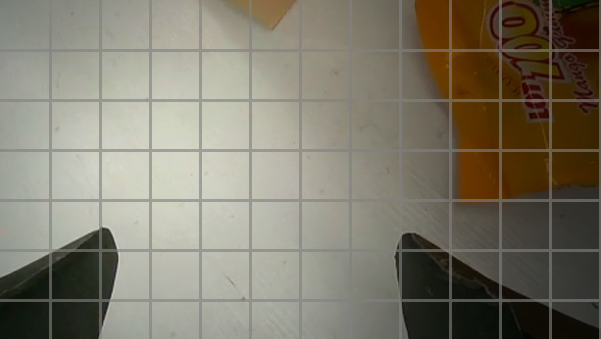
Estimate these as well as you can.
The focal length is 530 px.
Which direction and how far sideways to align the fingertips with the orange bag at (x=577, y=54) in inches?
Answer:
right: 6.0 inches
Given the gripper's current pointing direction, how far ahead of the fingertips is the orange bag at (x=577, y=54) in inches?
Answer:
5.2 inches
